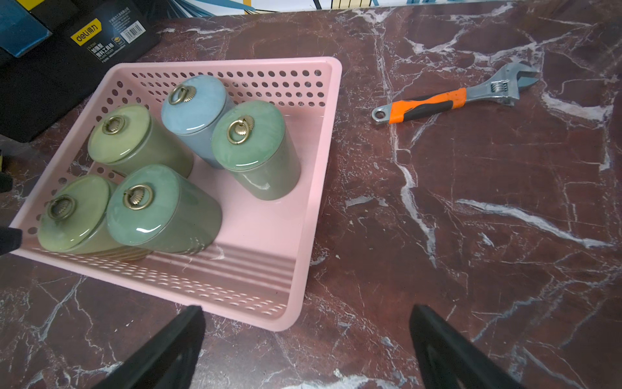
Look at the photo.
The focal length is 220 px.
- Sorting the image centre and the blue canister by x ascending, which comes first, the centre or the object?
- the object
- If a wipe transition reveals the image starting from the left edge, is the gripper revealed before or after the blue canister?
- after
